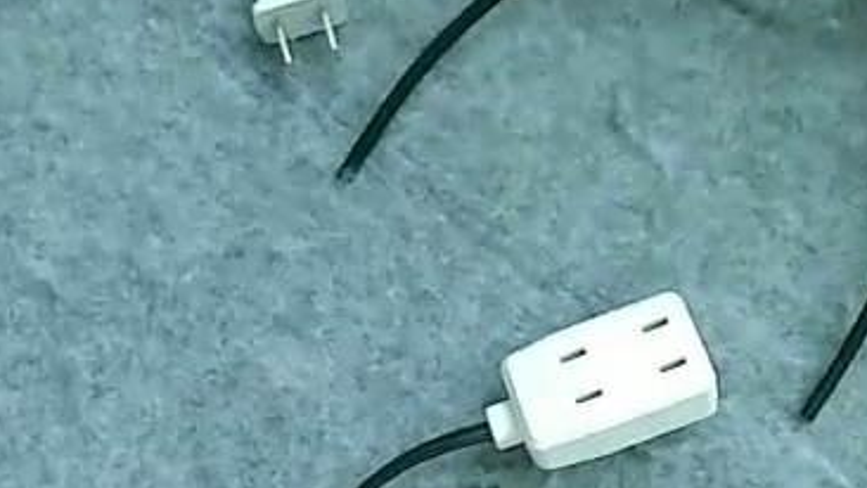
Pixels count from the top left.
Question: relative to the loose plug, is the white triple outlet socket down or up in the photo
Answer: down

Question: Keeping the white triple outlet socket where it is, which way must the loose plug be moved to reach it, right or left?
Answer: right

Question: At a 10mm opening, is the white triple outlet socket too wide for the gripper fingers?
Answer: yep

